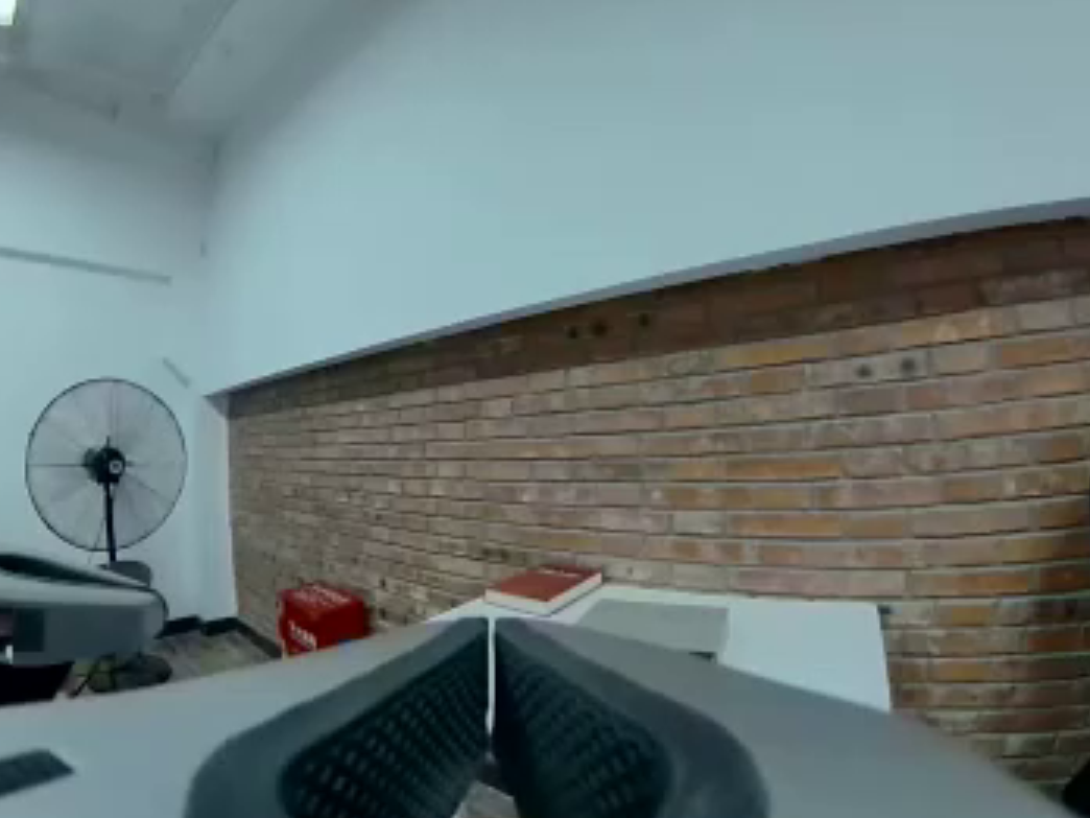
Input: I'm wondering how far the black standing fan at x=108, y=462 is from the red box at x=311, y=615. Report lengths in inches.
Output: Between the red box at x=311, y=615 and the black standing fan at x=108, y=462, the distance is 45.9 inches.
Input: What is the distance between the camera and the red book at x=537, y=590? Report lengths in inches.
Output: The red book at x=537, y=590 appears at a camera distance of 36.9 inches.
